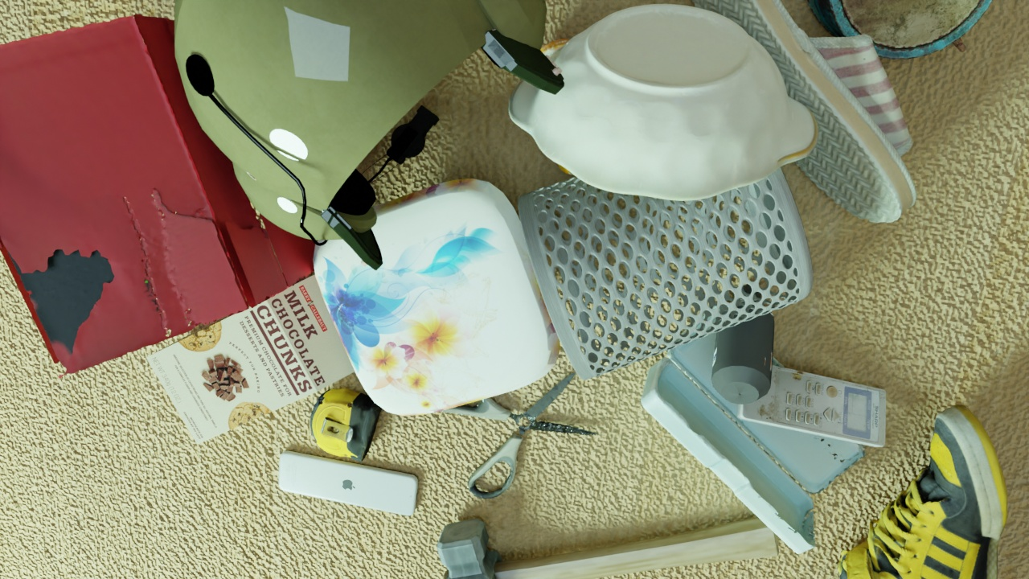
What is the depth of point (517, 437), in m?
0.706
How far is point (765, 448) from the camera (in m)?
0.606
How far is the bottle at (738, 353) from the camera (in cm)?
61.0
